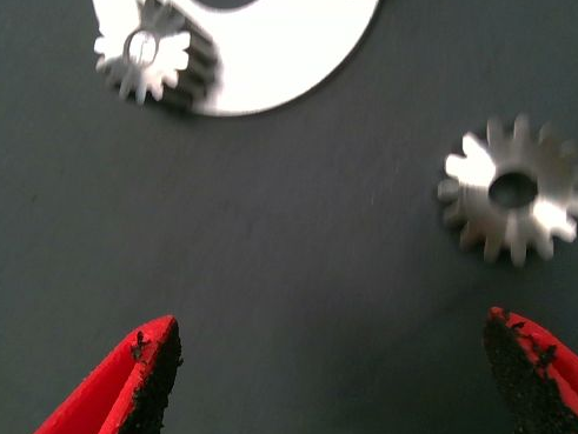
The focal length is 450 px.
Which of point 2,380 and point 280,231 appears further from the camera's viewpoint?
point 2,380

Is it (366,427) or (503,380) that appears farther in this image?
(366,427)

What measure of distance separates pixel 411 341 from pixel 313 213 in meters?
0.07

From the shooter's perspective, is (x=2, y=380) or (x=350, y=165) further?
(x=2, y=380)

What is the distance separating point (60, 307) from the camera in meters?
0.23

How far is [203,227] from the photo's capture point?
21.2cm

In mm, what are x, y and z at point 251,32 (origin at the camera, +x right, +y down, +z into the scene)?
(-17, -81, 197)

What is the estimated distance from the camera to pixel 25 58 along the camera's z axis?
0.23m

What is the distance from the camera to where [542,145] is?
0.17 metres

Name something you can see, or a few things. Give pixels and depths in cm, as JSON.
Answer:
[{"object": "larger gear", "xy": [513, 189], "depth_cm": 17.8}]

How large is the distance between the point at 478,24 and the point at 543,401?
0.16m

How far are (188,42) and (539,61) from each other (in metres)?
0.14

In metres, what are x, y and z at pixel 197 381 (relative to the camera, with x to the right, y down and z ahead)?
(-0.042, 0.076, 0.210)

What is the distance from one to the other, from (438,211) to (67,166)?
0.18 m

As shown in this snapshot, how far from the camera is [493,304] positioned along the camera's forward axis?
18.2cm

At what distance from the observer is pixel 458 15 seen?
0.597ft

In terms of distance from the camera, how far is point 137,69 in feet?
0.61

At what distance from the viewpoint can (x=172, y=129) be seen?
21.2 cm
